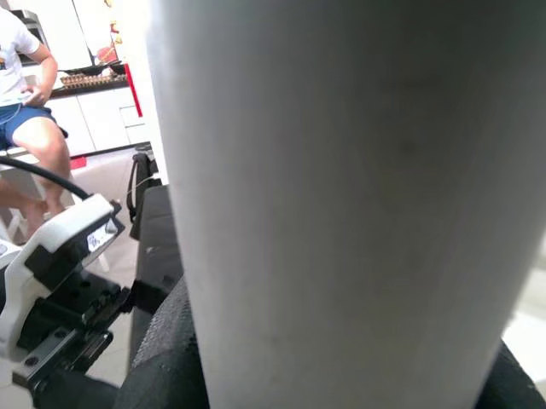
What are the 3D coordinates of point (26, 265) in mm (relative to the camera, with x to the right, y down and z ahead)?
(-131, 34, 183)

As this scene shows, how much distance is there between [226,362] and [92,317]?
7.40 inches

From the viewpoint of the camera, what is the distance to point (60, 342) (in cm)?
19.9

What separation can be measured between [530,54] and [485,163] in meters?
0.013

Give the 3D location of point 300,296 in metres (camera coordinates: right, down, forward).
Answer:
(0.004, 0.014, 0.051)

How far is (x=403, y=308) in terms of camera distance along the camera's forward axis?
0.165ft

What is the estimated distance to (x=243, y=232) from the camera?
0.050 meters

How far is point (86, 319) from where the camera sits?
0.688 feet

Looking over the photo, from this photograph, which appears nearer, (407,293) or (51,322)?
(407,293)

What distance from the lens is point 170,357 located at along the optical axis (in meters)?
0.062

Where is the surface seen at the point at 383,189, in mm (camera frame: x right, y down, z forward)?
(14, -1, 43)

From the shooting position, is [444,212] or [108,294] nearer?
[444,212]

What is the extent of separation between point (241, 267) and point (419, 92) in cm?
3.4

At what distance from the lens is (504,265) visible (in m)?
0.052

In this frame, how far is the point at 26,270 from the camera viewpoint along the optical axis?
0.184m

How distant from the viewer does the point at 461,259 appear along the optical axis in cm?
4.8

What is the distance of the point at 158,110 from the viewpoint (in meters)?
0.053

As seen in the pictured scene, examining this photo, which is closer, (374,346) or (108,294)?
(374,346)

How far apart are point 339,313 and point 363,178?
2.1cm

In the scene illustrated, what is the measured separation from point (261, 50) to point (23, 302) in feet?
0.705
